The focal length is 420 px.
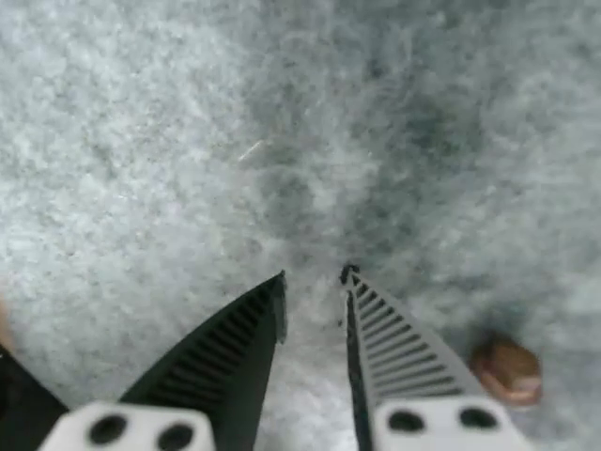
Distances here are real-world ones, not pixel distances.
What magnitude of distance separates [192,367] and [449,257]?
0.075m

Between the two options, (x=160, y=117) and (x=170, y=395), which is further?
(x=160, y=117)

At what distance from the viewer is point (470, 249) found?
118mm

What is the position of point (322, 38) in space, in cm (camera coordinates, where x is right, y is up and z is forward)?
(0.5, 4.6, 10.5)

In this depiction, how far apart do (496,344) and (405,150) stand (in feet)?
0.210

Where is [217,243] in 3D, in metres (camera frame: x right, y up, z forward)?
(-0.027, -0.006, 0.139)

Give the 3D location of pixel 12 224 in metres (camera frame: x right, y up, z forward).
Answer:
(-0.109, 0.001, 0.161)

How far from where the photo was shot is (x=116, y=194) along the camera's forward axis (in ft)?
0.464

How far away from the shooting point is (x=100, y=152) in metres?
0.136

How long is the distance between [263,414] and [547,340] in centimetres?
10.8

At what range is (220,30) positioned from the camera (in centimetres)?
11.0

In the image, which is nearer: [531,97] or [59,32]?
[531,97]

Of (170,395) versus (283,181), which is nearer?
(170,395)

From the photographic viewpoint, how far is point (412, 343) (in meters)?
0.091

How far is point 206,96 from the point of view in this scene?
0.390ft

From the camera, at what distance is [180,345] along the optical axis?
100 millimetres

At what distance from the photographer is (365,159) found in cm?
11.4

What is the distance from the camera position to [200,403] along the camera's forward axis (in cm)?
8.5

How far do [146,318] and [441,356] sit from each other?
119 mm

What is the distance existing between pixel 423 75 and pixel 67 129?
0.109 meters

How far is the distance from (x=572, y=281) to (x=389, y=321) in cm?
5.4
